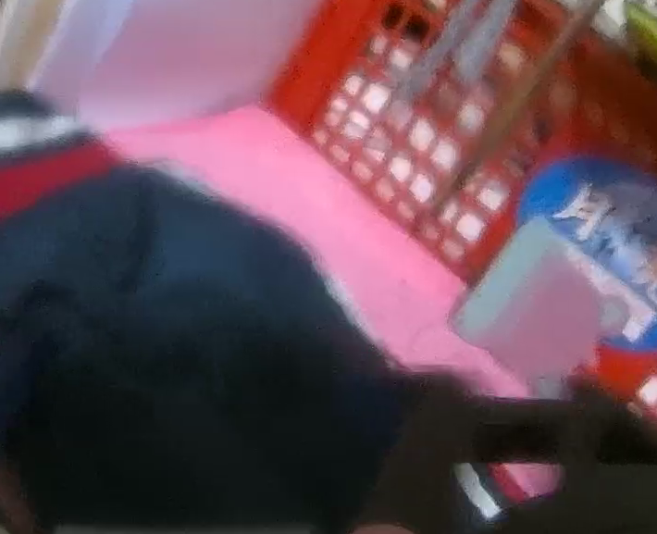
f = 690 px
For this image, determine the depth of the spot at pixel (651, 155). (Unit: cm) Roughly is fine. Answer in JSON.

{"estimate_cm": 28}

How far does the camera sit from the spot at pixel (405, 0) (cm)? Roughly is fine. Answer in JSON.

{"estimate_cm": 31}

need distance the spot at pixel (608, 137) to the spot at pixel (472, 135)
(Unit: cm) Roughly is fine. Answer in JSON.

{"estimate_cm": 6}

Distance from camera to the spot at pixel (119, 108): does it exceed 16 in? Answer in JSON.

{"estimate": false}

